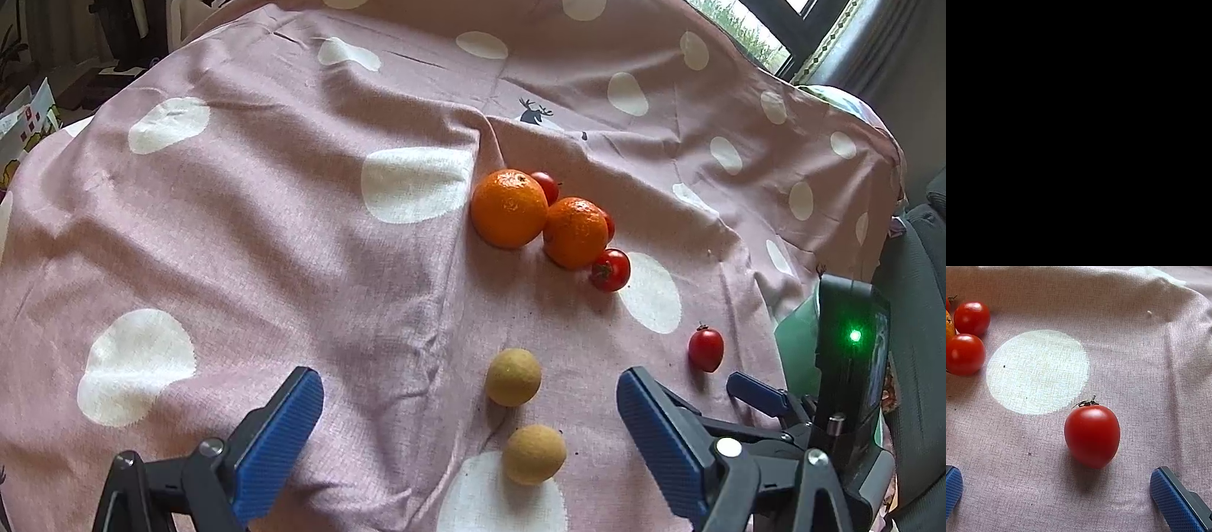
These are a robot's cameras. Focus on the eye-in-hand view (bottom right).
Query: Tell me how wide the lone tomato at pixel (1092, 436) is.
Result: Approximately 2.9 centimeters.
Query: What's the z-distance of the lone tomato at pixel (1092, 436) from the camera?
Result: Close to 9.8 centimeters.
